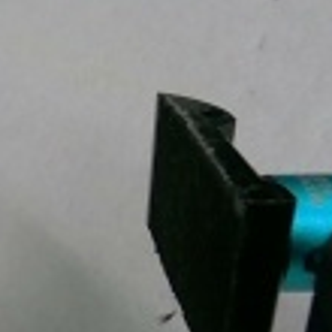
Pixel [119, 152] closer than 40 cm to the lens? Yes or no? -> yes
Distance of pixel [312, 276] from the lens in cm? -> about 9.0 cm
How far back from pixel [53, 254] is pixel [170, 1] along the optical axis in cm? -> about 4.7 cm
